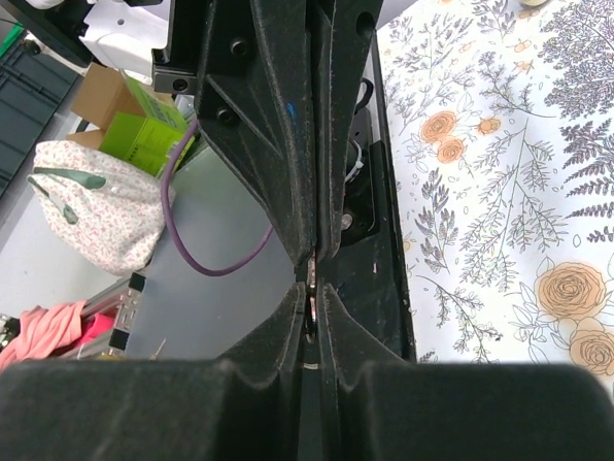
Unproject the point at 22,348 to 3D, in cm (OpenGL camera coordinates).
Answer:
(-56.1, -23.2, -79.6)

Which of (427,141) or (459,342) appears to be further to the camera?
(427,141)

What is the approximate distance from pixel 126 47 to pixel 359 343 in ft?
1.378

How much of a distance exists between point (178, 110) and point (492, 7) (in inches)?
28.10

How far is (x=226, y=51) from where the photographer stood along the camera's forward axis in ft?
0.486

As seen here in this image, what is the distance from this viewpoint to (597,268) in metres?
0.251

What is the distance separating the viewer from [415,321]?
31.9 cm

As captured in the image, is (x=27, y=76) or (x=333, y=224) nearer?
(x=333, y=224)

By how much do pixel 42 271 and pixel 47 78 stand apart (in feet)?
3.497

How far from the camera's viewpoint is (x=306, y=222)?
13.3cm

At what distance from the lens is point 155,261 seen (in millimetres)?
750

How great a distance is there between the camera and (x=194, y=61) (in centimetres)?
16.5

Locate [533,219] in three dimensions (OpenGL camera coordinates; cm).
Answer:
(16.8, 0.8, -29.5)

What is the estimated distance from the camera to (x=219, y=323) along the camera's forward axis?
1.669 feet

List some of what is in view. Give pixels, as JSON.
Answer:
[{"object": "thin metal key", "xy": [312, 283]}]

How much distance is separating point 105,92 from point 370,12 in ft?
2.942

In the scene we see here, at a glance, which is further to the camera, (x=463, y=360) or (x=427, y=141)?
(x=427, y=141)

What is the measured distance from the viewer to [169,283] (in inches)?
26.12
